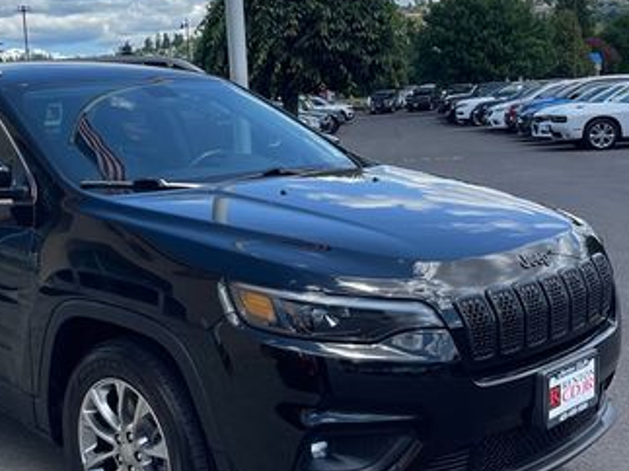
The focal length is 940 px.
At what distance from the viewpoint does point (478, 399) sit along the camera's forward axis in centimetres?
303

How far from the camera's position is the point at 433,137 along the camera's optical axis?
32.7m

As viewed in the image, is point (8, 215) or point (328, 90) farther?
point (328, 90)

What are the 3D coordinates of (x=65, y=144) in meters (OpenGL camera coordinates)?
(-1.03, 0.38, -3.82)

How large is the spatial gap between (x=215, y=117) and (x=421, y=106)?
56.9 metres

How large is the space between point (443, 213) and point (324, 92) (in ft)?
104

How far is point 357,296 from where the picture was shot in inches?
116

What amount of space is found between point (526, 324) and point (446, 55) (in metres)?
69.0

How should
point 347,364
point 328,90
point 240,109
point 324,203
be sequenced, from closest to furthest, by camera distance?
point 347,364
point 324,203
point 240,109
point 328,90

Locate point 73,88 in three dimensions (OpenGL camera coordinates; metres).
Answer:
(-1.09, 0.67, -4.18)

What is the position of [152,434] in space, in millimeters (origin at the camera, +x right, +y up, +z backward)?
(-569, -704, -3298)

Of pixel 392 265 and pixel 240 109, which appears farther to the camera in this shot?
pixel 240 109

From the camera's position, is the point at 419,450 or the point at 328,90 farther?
the point at 328,90

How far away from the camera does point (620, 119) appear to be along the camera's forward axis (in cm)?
2276

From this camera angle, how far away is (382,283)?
297cm

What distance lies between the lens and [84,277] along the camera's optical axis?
338 centimetres

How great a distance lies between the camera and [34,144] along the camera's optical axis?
12.4 feet

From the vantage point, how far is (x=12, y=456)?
173 inches

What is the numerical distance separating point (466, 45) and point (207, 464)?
68.8m

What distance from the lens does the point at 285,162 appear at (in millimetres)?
4392

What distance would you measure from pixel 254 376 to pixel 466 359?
661mm

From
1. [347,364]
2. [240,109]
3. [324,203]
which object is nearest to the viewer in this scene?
[347,364]

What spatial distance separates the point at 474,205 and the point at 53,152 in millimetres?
1690
